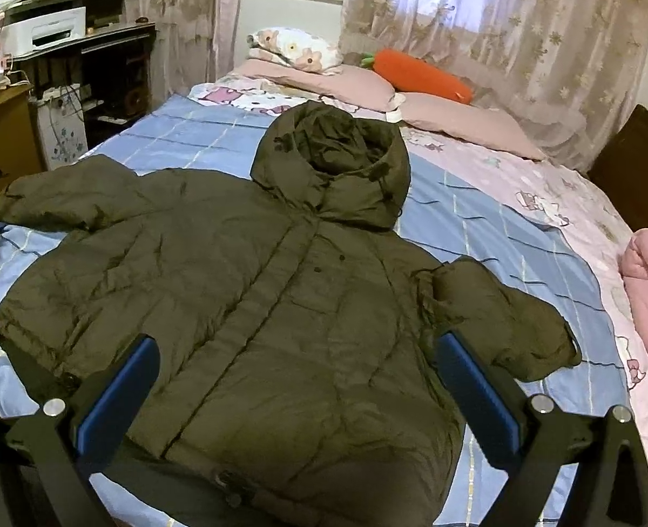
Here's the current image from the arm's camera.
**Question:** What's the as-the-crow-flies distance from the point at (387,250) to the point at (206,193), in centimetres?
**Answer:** roughly 34.0 cm

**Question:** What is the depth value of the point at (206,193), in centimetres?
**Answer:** roughly 56.9 cm

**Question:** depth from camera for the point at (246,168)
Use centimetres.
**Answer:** roughly 69.6 cm

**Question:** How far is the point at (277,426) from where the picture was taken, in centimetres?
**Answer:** roughly 30.3 cm

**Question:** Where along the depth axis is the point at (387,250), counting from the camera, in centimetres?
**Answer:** roughly 56.5 cm

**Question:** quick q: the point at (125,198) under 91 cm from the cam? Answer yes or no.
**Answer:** yes

